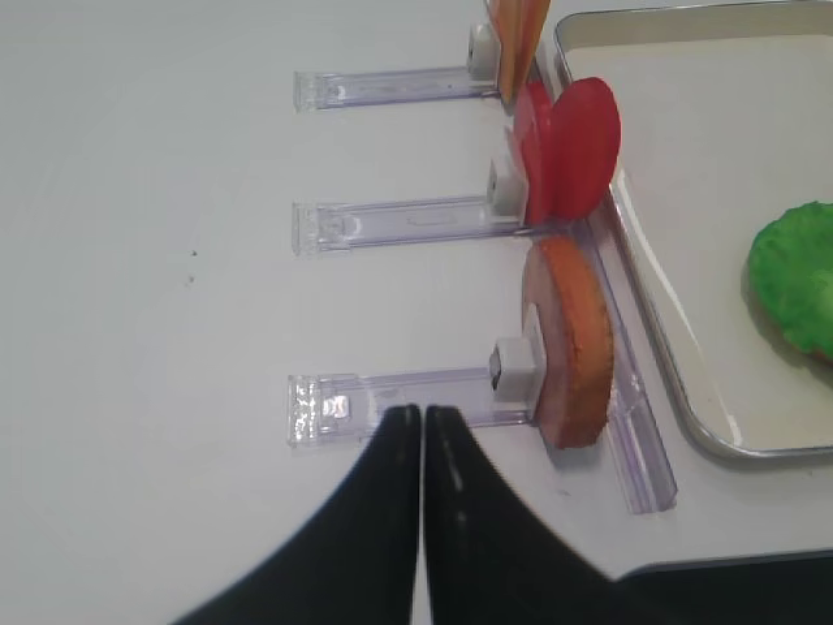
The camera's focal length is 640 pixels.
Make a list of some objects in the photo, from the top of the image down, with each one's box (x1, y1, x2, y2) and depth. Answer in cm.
1. metal tray: [556, 0, 833, 458], 46.5 cm
2. green toy lettuce: [748, 202, 833, 362], 36.2 cm
3. brown toy patty: [523, 236, 614, 448], 26.2 cm

